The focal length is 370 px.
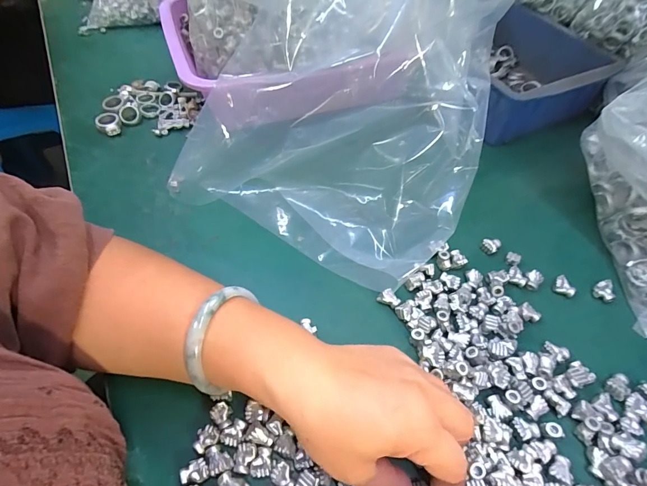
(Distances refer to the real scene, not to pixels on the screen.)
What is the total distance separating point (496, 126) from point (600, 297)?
0.697 ft

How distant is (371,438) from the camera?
0.629ft

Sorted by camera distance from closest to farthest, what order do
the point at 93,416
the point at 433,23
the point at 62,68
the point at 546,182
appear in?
the point at 93,416
the point at 433,23
the point at 546,182
the point at 62,68

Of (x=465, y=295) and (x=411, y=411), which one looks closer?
(x=411, y=411)

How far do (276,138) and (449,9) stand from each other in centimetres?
19.1

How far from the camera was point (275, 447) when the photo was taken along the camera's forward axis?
243mm

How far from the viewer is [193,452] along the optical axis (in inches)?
9.62

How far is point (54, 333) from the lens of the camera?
22.1 centimetres

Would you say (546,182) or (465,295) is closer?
(465,295)

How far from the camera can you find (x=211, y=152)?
0.367 meters

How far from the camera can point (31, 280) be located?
21.3 centimetres

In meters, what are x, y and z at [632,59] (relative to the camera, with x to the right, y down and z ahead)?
(0.363, -0.216, 0.437)

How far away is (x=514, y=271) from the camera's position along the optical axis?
0.333 metres

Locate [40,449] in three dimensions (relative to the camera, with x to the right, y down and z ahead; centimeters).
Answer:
(-11.5, 8.4, 15.1)

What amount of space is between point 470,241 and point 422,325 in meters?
0.112

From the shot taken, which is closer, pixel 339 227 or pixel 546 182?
pixel 339 227

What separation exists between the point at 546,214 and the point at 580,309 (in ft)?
0.356

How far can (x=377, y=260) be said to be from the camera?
0.342 m

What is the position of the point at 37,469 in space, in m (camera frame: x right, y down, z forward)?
(-0.112, 0.089, 0.146)

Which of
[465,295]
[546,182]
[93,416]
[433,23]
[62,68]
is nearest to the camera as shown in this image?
[93,416]

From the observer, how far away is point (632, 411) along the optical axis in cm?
26.5

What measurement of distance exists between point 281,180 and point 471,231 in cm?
19.6

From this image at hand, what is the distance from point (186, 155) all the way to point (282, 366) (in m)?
0.250
